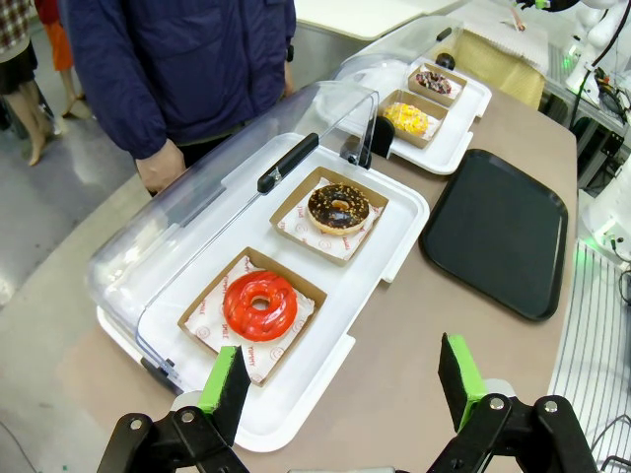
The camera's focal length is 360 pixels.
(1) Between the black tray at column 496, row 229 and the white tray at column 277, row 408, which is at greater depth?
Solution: The black tray.
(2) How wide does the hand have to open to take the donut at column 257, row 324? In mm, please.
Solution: 89 millimetres.
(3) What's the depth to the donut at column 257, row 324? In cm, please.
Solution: 40.6 centimetres.
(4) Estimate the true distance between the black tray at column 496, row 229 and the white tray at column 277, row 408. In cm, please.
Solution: 47.3 centimetres.
